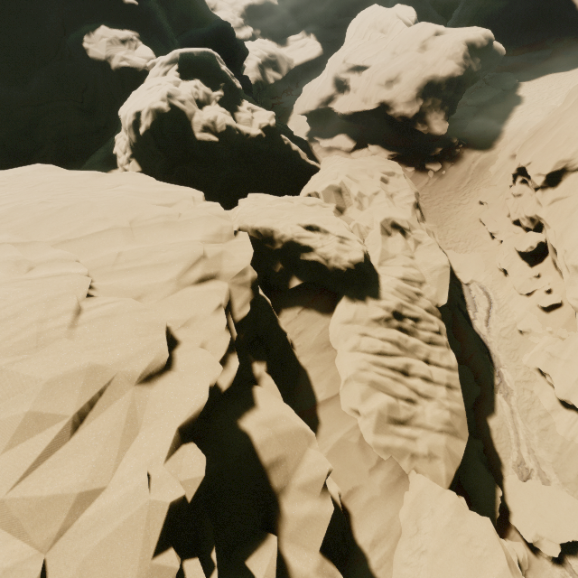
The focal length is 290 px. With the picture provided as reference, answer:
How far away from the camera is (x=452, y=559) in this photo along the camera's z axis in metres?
7.23

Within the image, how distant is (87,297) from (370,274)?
989cm

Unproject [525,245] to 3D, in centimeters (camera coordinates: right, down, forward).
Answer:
(1293, -240, 1583)

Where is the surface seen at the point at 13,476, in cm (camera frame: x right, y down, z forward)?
(-391, 267, 411)

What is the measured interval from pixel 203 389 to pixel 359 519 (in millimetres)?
5932

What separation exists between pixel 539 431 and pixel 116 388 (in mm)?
16070

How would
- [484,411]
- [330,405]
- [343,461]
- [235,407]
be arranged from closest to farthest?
[235,407], [343,461], [330,405], [484,411]

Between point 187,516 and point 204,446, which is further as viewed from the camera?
point 204,446

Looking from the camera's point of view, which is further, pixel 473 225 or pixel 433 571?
pixel 473 225

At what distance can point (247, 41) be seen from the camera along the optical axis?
40656mm

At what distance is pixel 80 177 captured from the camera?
34.2 feet

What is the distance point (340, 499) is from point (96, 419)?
6435 mm

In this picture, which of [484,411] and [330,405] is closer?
[330,405]

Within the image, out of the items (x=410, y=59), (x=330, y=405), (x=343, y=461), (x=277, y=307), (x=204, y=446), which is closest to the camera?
(x=204, y=446)

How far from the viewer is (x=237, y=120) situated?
16.6m

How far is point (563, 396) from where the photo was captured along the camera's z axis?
12.3 m

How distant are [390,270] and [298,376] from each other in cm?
630

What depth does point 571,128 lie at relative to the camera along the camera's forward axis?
51.9 feet

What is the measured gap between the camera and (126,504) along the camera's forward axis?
13.8 feet

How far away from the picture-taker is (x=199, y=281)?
8188 millimetres

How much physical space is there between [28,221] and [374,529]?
1310 cm

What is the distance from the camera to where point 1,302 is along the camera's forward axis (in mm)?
5609

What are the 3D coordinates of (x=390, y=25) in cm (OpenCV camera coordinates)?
(971, -2516, 2762)
